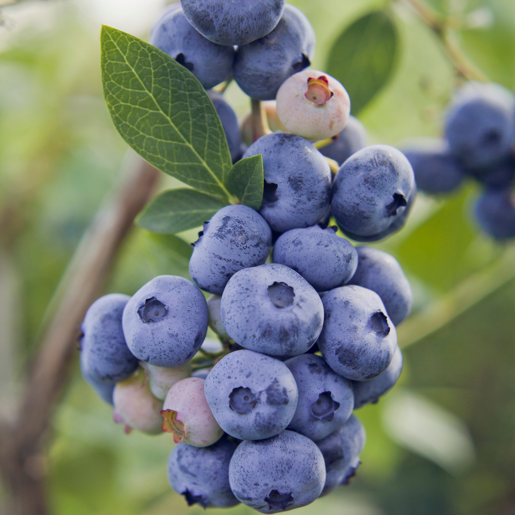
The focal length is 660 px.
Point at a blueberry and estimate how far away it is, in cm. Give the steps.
Pixel: (272, 311)
Edge pixels: (223, 291), (320, 329)
Span in pixels = sqrt((320 - 223)^2 + (329 - 291)^2) = 104 px
Real span: about 1.6 cm
Distance = focal length * real span / span in pixels = 660 * 1.6 / 104 = 10.2 cm
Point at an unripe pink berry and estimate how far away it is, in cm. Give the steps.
Pixel: (313, 105)
Edge pixels: (279, 90), (347, 119)
Span in pixels = sqrt((347 - 279)^2 + (119 - 90)^2) = 74 px
Real span: about 1.3 cm
Distance = focal length * real span / span in pixels = 660 * 1.3 / 74 = 11.6 cm
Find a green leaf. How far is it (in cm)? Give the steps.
Pixel: (164, 113)
Edge pixels: (102, 28), (228, 196)
Span in pixels = sqrt((228 - 102)^2 + (196 - 28)^2) = 210 px
Real span: about 3.6 cm
Distance = focal length * real span / span in pixels = 660 * 3.6 / 210 = 11.3 cm
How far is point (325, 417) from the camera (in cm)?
10.6
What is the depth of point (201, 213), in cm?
12.3
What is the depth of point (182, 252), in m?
0.137
